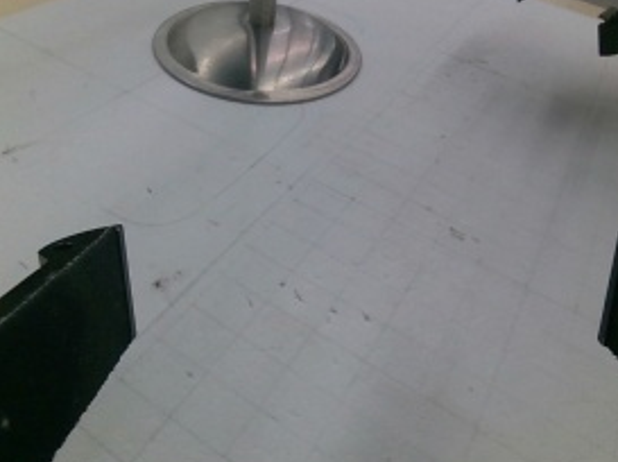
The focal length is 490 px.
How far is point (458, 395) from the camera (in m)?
0.189
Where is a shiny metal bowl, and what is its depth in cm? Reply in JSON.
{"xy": [286, 62], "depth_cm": 33.7}
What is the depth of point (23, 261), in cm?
20.4
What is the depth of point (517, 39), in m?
0.430
